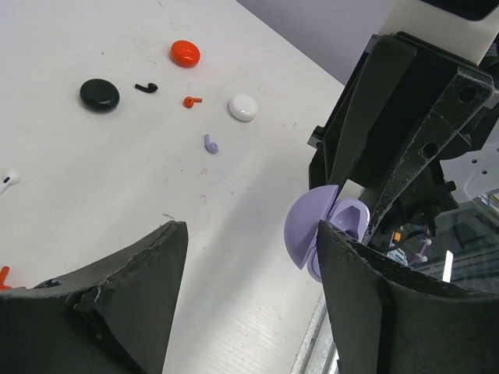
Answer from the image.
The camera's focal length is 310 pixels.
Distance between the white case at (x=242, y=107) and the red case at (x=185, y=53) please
about 0.130 meters
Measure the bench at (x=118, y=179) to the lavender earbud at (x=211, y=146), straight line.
about 0.140 meters
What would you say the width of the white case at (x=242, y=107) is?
about 0.050 meters
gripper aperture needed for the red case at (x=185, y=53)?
about 0.049 meters
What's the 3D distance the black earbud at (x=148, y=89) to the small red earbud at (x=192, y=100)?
about 0.067 meters
